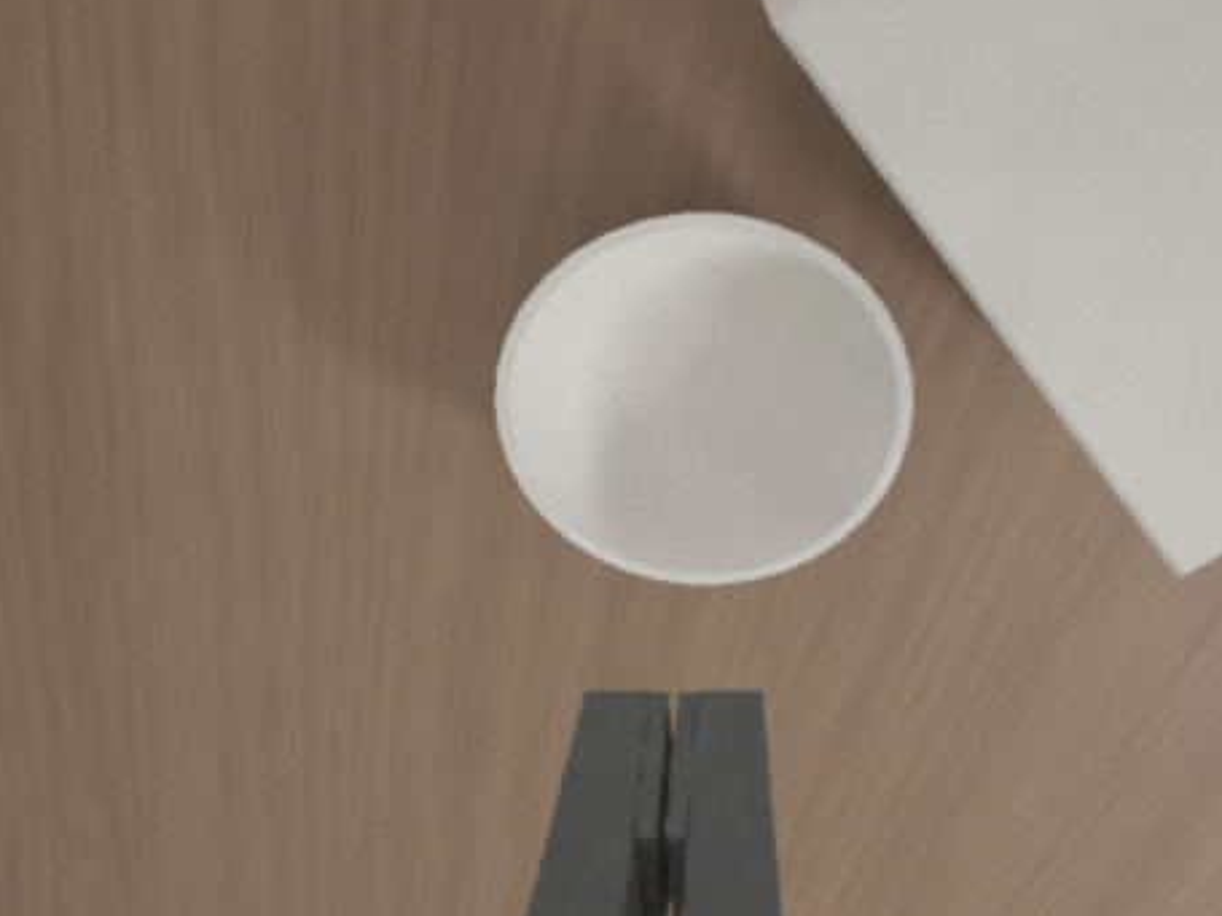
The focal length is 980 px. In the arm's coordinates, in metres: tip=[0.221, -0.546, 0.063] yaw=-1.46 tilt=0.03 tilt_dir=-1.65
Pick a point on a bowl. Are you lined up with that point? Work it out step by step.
Bowl: at (705, 398)
Going straight down, the gripper lands at: (692, 369)
Offset right in the picture ≈ 0.003 m
Offset up in the picture ≈ -0.007 m
Picture right, in the arm's axes = (cos(yaw), sin(yaw)) = (cos(-1.46), sin(-1.46)) = (0.111, -0.994)
Picture up, in the arm's axes = (-sin(yaw), cos(yaw)) = (0.994, 0.111)
Move = offset right · picture right + offset up · picture up = 0.003 · (0.111, -0.994) + (-0.007) · (0.994, 0.111) = (-0.007, -0.004) m
Target = tip + move = (0.221, -0.546) + (-0.007, -0.004) = (0.214, -0.550) m
Distance to move = √((-0.007)² + (-0.004)²) = 0.008 m
Lined up (within 0.02 m)? 0.008 < 0.02, so yes
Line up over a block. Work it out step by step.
Block: at (1129, 132)
Going straight down, the gripper lands at: (692, 369)
Offset right in the picture ≈ 0.063 m
Offset up in the picture ≈ 0.071 m
Picture right, in the arm's axes = (cos(yaw), sin(yaw)) = (cos(-1.46), sin(-1.46)) = (0.111, -0.994)
Picture up, in the arm's axes = (-sin(yaw), cos(yaw)) = (0.994, 0.111)
Move = offset right · picture right + offset up · picture up = 0.063 · (0.111, -0.994) + 0.071 · (0.994, 0.111) = (0.078, -0.055) m
Target = tip + move = (0.221, -0.546) + (0.078, -0.055) = (0.299, -0.601) m
Distance to move = √(0.078² + (-0.055)²) = 0.095 m
Lined up before the move (within 0.02 m)? 0.095 ≥ 0.02, so no
